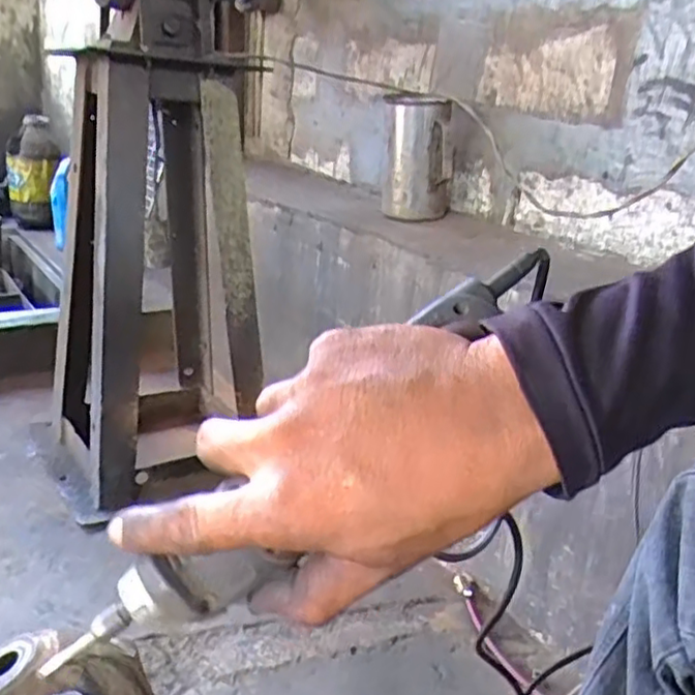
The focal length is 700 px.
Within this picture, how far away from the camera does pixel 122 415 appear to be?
1257 millimetres

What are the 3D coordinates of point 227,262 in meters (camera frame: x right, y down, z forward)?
(-0.231, -0.164, 1.341)

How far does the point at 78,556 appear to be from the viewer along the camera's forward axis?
113.6cm

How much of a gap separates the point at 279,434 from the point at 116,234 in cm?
102.1

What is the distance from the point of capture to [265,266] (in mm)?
1611

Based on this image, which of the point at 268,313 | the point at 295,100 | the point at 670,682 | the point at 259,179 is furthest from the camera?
the point at 295,100

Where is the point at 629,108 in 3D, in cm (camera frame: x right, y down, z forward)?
(39.8, -33.8, 98.7)

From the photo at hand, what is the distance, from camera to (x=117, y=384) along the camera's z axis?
4.093 feet

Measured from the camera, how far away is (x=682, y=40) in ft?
3.12

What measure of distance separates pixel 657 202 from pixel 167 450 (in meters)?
1.11

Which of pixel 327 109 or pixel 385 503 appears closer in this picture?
pixel 385 503

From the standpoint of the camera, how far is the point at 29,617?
99.8 cm

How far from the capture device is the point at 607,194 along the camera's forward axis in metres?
1.06

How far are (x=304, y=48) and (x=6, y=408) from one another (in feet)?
3.74

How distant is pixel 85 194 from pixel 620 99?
877 mm

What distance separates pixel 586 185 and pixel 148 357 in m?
1.24

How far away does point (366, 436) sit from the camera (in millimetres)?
241

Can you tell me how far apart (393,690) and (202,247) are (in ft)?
3.25

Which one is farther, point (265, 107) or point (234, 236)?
point (265, 107)

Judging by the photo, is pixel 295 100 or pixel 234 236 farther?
pixel 295 100

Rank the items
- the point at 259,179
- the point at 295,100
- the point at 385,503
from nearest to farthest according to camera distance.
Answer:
the point at 385,503 < the point at 259,179 < the point at 295,100

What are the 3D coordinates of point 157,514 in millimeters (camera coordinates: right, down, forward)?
(-74, 65, 272)

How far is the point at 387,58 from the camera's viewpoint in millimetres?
1455
